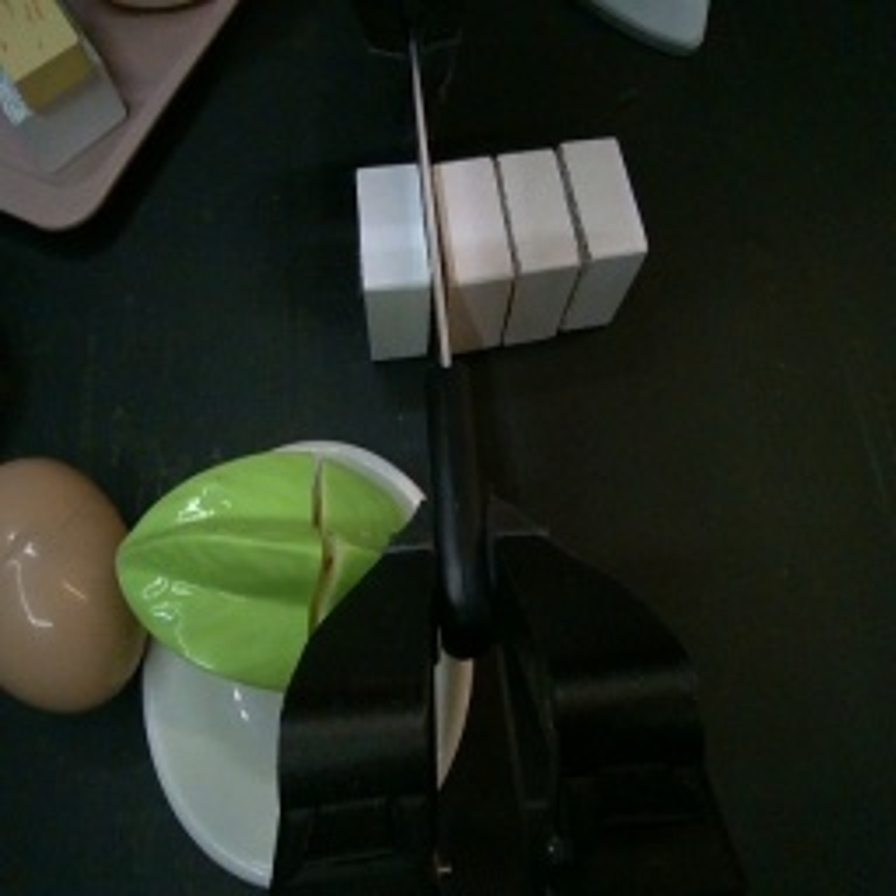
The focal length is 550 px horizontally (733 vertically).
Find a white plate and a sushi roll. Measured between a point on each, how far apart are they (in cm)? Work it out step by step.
White plate: at (204, 754), depth ≈ 15.7 cm
Sushi roll: at (561, 246), depth ≈ 16.6 cm
Difference across the image ≈ 15.3 cm
Depth difference = 16.6 - 15.7 = 0.9 cm
Distance = √(difference across the image² + depth difference²) = √(15.3² + 0.9²) = 15.3 cm
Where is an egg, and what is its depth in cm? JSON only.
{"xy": [50, 579], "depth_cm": 14.0}
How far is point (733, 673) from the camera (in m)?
0.182
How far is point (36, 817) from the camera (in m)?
0.158
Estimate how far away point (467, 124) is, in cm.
23.4
